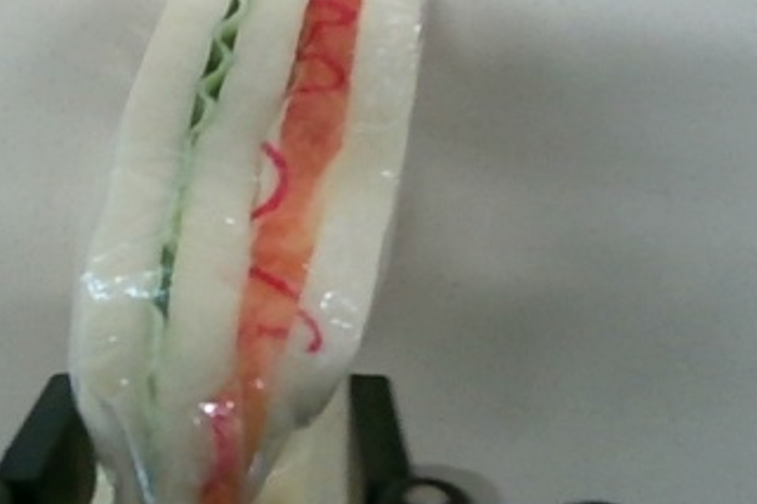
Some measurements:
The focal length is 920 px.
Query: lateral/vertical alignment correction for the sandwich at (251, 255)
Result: That's 6 mm to the right and 34 mm up.
